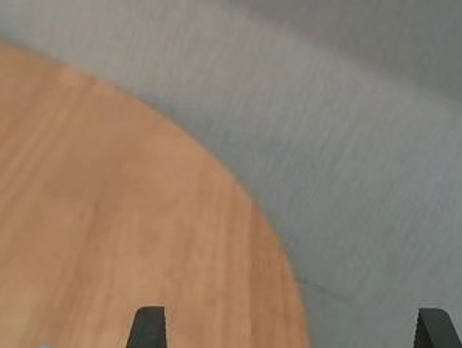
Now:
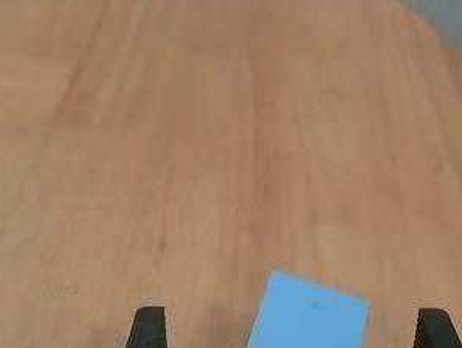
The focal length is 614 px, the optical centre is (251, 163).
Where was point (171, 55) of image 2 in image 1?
[33, 194]
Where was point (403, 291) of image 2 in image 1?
out of view
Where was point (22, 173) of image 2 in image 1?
out of view
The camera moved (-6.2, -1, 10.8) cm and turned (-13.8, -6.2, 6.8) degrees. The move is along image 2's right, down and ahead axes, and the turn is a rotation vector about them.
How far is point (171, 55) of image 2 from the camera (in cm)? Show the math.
Same point in image 1: (33, 194)
Lens distortion: small
Without the rotation = (33, 194) rotated by (13.8, 6.2, -6.8) degrees = (100, 68)
Parallax in x = 100 - 171 = -71 px
Pixels from centre = 100 - 251 = -151 px
Depth = (focal length · move right - pixels from centre · move ahead) / parallax = (614 · (-6.2) - (-151) · 10.8) / (-71) = (-3806.8 - (-1630.8)) / (-71) = -2176 / (-71) = 30.6 cm
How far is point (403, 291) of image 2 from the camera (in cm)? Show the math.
Same point in image 1: out of view, so can't triangulate
Depth ≈ 22.3 cm
